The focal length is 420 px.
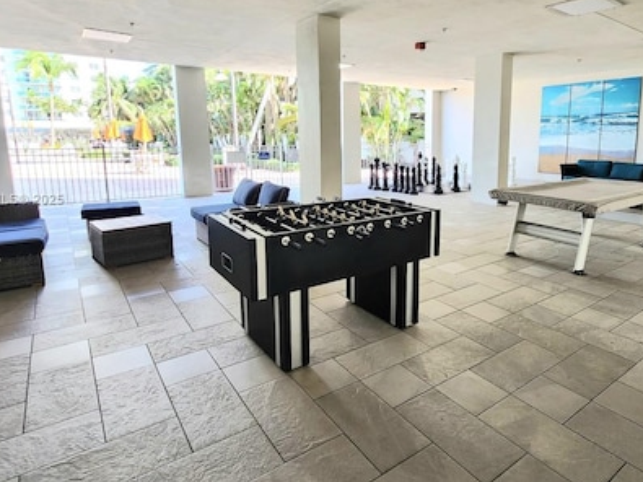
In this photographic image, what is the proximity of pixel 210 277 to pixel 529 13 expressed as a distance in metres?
4.77

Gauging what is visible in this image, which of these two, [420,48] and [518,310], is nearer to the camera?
[518,310]

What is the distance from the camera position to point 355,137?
37.0ft

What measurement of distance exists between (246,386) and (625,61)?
9.20m

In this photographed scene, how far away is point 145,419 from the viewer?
96.5 inches

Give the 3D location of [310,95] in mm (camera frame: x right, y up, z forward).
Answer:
(-115, 1889, 5328)

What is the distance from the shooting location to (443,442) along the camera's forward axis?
210 cm

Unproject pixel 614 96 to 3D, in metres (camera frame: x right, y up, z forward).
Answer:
(6.83, 3.35, 8.74)

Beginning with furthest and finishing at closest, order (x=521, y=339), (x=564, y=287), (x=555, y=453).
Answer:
(x=564, y=287)
(x=521, y=339)
(x=555, y=453)

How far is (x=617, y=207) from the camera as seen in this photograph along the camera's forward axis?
4.30 metres

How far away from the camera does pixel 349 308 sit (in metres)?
3.71

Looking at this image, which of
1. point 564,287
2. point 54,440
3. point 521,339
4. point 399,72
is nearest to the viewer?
point 54,440

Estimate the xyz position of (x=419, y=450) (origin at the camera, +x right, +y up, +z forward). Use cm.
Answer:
(48, -98, 206)

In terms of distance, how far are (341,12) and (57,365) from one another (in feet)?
14.2

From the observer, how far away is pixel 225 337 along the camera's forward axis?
328 centimetres

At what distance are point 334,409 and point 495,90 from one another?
6.90m

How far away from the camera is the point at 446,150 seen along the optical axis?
13.3 metres

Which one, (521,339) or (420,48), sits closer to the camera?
(521,339)

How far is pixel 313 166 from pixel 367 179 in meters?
7.26

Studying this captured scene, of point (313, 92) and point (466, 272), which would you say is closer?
point (466, 272)

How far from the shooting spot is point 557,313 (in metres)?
3.34

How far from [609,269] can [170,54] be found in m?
7.75

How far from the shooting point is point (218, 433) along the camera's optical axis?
2291 mm
